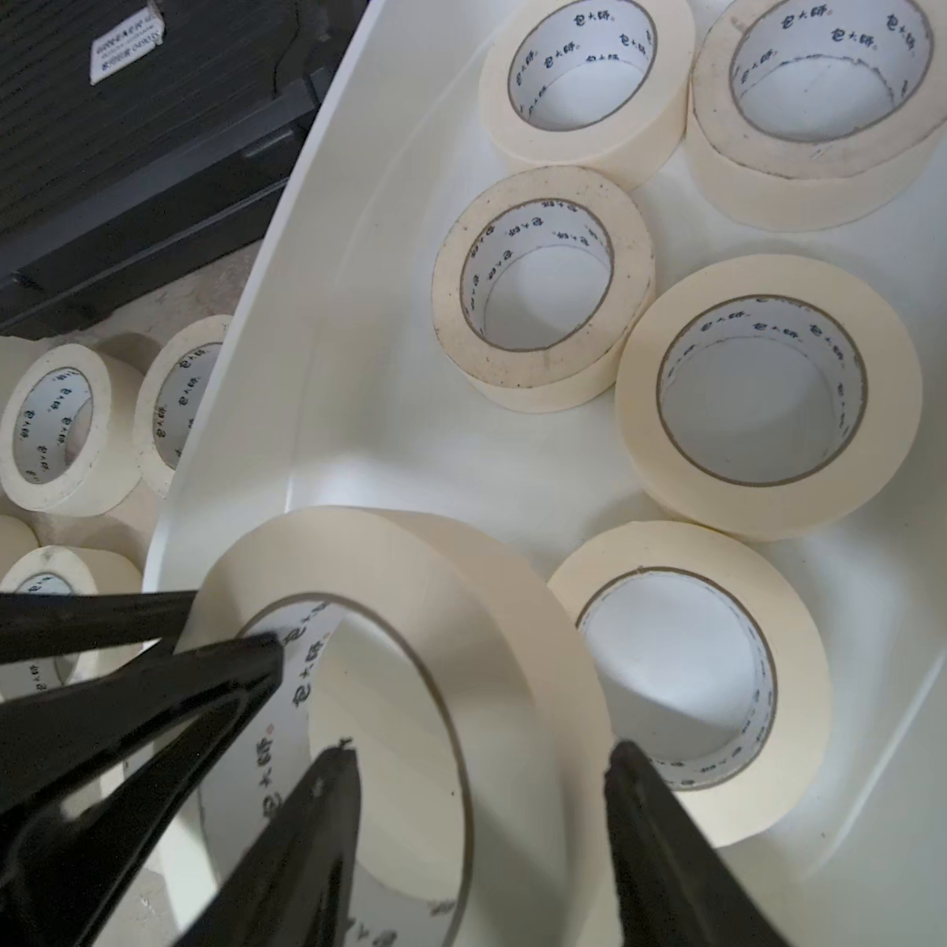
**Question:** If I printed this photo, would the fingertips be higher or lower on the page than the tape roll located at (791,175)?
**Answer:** lower

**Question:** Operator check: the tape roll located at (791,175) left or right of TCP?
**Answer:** right

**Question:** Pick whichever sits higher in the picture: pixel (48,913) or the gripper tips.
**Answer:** the gripper tips

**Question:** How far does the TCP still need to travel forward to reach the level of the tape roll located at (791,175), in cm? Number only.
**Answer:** 20.8

